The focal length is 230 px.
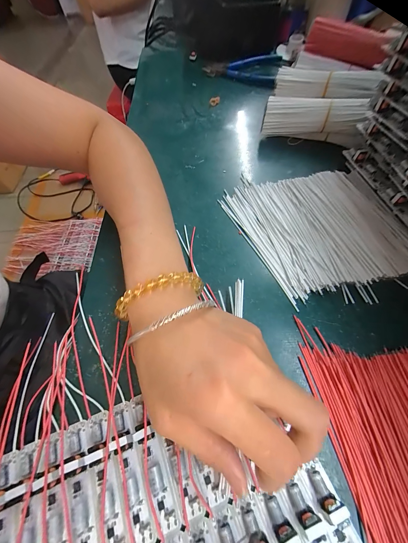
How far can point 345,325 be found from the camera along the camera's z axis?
0.610 feet

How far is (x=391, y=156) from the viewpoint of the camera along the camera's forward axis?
22.1 cm

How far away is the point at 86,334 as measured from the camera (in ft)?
0.621

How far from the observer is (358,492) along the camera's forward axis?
13.5 cm

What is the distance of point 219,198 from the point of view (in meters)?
0.270

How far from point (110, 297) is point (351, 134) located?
0.324m

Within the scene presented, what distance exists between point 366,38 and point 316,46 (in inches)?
1.98

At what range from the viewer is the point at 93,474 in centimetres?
14.4

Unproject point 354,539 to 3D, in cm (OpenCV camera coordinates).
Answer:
(8.3, 14.8, 12.5)

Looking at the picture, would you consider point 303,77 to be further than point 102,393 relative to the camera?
Yes

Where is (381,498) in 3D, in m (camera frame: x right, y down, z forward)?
(0.103, 0.132, 0.132)

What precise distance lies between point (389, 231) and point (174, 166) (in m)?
0.255

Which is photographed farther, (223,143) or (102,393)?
(223,143)

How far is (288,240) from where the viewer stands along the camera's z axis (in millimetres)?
225

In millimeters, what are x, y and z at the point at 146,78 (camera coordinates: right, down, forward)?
(-185, -614, 722)

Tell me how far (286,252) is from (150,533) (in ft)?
0.722

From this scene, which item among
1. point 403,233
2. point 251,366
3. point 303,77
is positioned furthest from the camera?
point 303,77

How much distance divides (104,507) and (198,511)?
54 mm

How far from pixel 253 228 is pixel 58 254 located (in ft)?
1.819

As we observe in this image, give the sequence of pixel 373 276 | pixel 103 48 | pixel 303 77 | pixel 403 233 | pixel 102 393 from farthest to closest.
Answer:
pixel 103 48, pixel 303 77, pixel 403 233, pixel 373 276, pixel 102 393

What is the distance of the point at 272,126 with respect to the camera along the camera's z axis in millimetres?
293

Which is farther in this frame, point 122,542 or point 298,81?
point 298,81

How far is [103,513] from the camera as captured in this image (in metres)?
0.130
